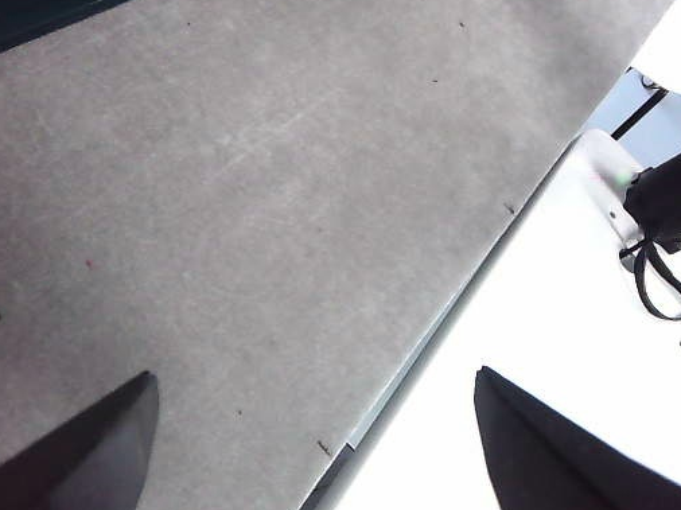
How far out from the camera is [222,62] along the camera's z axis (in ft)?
1.168

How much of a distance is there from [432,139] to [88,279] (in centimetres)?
24.6

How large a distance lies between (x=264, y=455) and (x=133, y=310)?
9.0cm

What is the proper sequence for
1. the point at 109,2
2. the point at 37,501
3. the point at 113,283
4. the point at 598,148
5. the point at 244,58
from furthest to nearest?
the point at 598,148 > the point at 244,58 > the point at 109,2 > the point at 113,283 > the point at 37,501

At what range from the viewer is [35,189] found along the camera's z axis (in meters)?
0.277

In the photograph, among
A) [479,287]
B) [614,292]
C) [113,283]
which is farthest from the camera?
[614,292]

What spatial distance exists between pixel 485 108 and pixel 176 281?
279 mm

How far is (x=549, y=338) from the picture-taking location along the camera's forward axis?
0.401m

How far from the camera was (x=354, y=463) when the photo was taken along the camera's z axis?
307 mm

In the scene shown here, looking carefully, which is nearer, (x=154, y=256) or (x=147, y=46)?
(x=154, y=256)

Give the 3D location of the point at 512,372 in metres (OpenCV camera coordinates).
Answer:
(0.103, 0.071, 0.376)

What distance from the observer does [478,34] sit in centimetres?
49.1

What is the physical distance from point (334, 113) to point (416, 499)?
0.228 m

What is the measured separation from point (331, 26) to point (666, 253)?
314 mm

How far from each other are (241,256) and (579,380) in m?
0.234

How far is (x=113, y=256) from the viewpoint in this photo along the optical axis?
28.3 cm

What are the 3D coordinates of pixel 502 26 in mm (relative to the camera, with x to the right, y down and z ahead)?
(135, -191, 512)

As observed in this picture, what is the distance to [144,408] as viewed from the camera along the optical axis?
0.368 ft

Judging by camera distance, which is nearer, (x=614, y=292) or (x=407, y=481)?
(x=407, y=481)

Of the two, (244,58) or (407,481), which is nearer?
(407,481)

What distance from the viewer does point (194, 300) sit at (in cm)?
29.5

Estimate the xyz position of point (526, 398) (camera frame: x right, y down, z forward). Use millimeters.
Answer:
(32, 25, 107)

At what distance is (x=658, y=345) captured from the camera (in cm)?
45.0
